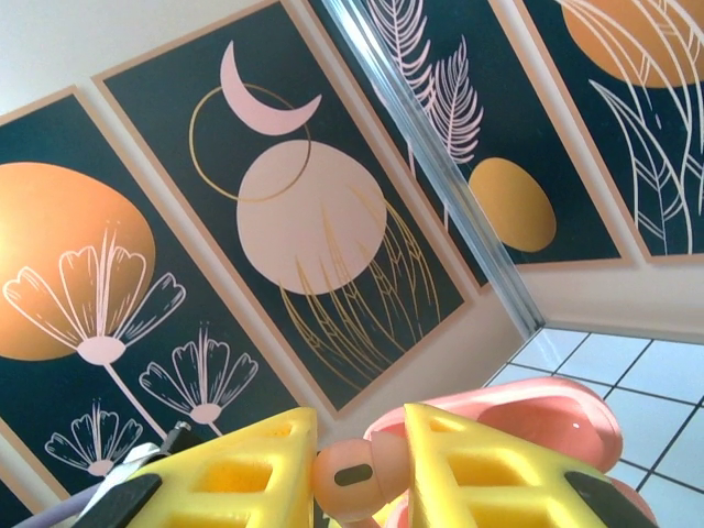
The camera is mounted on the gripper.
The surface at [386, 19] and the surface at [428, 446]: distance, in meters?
The Euclidean distance from the surface at [386, 19] to the surface at [428, 446] measures 0.763 metres.
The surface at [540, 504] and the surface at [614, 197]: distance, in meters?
The Euclidean distance from the surface at [540, 504] to the surface at [614, 197] measures 0.611 metres.
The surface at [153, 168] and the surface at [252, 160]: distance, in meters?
The Euclidean distance from the surface at [153, 168] to the surface at [252, 160] measures 0.145 metres.
